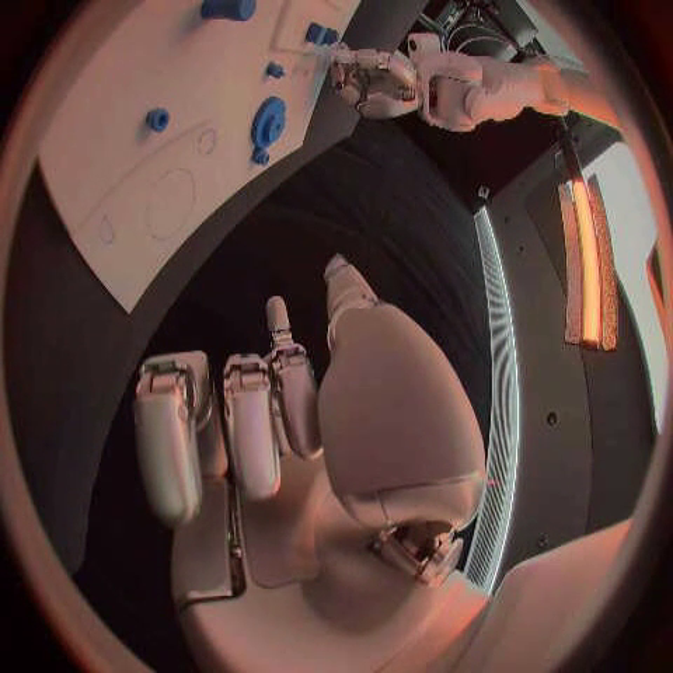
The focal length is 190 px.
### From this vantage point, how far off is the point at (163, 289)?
It's roughly 0.193 m from the lens.

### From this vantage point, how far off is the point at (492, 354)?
It's roughly 1.208 m from the lens.

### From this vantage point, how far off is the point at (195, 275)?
It's roughly 0.257 m from the lens.

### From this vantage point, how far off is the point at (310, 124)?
It's roughly 0.302 m from the lens.

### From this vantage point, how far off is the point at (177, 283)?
It's roughly 0.221 m from the lens.

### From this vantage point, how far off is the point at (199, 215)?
It's roughly 0.188 m from the lens.

